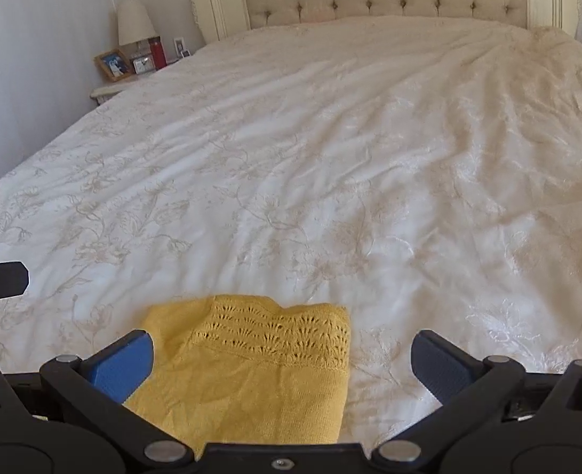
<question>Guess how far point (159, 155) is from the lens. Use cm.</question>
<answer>about 75.7cm</answer>
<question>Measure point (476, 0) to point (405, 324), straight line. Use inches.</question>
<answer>about 62.8in</answer>
